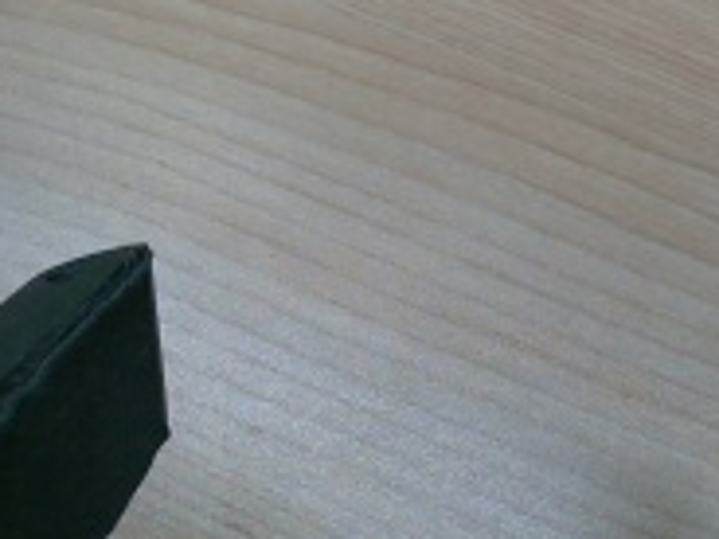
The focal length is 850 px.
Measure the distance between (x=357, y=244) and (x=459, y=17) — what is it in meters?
0.057

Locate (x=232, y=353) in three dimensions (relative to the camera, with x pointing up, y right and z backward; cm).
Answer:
(-1.4, -2.0, -14.2)

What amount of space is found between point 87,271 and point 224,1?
0.347 ft

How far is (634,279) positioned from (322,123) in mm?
65

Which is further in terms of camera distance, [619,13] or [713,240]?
[619,13]

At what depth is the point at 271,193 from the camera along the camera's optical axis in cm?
15.6

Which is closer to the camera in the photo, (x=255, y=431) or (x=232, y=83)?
(x=255, y=431)

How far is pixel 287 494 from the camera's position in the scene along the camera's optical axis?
132mm

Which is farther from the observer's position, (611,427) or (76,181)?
(76,181)

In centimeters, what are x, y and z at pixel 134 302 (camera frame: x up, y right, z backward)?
(-0.3, -2.2, -8.6)

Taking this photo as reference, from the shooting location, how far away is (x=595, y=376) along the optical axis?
0.138 metres

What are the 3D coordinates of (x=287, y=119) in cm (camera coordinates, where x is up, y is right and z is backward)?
(2.9, -1.3, -16.3)

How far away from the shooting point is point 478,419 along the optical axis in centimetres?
13.6

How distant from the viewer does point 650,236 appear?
15.0 cm

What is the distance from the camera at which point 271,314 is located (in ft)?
0.476

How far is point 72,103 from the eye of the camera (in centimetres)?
16.6

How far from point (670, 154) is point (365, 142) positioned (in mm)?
58

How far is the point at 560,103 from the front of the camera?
0.163m

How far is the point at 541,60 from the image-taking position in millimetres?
168

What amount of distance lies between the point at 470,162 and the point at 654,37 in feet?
0.167

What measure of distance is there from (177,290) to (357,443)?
0.133 feet
